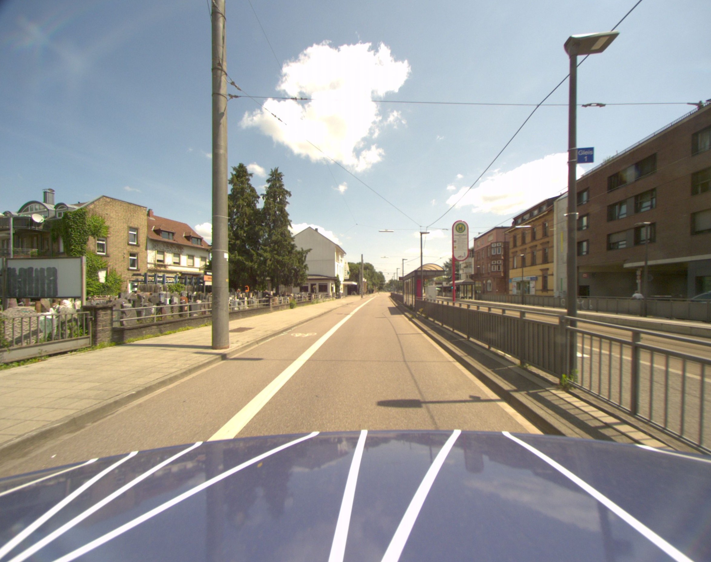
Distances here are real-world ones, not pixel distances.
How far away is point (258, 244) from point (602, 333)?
30.3 metres

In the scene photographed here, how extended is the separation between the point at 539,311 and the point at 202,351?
20215mm

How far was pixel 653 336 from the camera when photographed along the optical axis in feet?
32.2

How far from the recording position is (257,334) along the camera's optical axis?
10055 mm

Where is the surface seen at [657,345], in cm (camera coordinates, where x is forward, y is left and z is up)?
(815, -940, -202)

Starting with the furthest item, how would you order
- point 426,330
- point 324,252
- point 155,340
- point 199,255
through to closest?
point 324,252, point 199,255, point 426,330, point 155,340

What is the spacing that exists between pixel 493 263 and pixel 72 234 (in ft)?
207

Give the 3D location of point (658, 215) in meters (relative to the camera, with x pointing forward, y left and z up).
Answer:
(22.07, -25.03, 5.39)

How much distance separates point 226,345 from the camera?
7.06 meters

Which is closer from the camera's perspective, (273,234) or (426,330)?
(426,330)

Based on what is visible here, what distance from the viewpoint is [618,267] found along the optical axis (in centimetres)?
3130

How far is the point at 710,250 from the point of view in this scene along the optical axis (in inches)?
722

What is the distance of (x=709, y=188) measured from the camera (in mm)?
18839

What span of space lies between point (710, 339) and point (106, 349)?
17847 mm

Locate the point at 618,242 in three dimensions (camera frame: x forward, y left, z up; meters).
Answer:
(26.27, -25.80, 3.74)

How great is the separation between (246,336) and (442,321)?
6.98 meters

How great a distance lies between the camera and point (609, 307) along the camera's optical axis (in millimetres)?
15468

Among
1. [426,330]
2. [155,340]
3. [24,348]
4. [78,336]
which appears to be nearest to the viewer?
[24,348]

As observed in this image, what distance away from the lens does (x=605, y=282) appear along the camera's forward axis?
104 feet

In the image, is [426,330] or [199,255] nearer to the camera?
[426,330]

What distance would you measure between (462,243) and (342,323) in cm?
734

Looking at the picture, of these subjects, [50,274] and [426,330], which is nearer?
[50,274]

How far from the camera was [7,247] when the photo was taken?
112 feet
